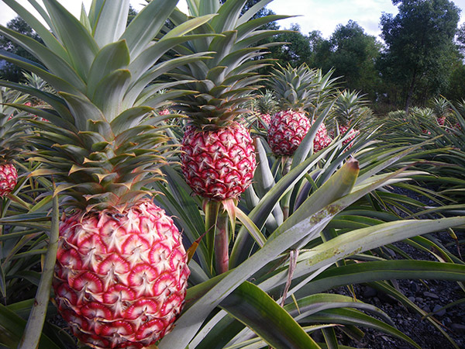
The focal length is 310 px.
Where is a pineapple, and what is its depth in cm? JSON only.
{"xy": [294, 111], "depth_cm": 80.1}
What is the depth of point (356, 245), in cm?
28.9
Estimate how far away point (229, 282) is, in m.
0.270
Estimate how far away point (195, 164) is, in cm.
41.1
